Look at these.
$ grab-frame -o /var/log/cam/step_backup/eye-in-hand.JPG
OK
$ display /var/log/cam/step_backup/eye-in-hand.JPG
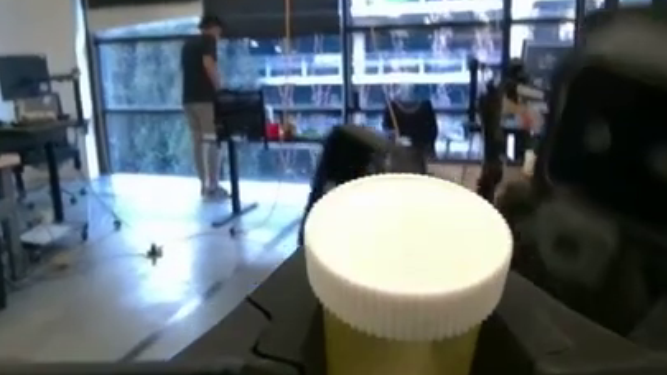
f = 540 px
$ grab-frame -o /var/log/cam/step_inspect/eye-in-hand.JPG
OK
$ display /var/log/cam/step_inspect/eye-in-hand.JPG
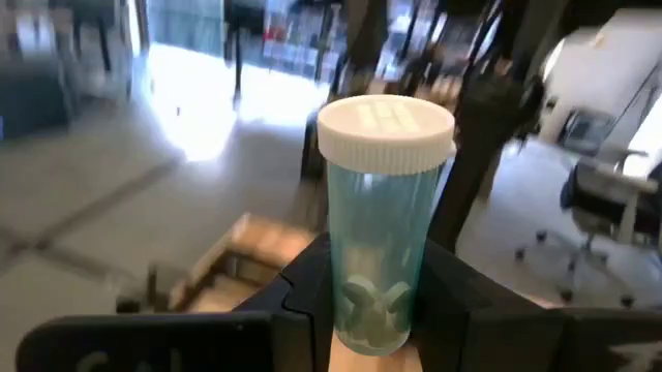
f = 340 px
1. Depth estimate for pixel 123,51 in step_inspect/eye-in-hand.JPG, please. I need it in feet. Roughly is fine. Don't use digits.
thirteen feet
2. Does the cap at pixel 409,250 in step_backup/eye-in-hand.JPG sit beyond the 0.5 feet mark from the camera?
no
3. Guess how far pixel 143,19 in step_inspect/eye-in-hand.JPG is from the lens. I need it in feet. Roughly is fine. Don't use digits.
fourteen feet
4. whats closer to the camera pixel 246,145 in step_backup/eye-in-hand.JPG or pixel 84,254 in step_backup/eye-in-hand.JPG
pixel 84,254 in step_backup/eye-in-hand.JPG
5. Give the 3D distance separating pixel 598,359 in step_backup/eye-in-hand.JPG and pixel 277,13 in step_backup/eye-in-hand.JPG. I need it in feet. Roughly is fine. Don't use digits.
seventeen feet
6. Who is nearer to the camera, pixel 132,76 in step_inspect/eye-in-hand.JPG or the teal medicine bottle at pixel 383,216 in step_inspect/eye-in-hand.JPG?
the teal medicine bottle at pixel 383,216 in step_inspect/eye-in-hand.JPG
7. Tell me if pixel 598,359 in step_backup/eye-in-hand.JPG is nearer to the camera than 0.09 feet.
no
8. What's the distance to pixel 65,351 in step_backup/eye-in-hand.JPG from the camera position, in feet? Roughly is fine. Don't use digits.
nine feet
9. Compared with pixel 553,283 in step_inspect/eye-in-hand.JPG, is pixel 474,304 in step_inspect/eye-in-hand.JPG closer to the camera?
yes
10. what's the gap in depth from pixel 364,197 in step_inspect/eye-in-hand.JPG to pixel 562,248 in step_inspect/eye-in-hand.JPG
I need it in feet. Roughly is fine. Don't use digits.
seven feet
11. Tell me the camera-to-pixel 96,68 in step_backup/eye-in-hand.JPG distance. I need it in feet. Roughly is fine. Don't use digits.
eighteen feet
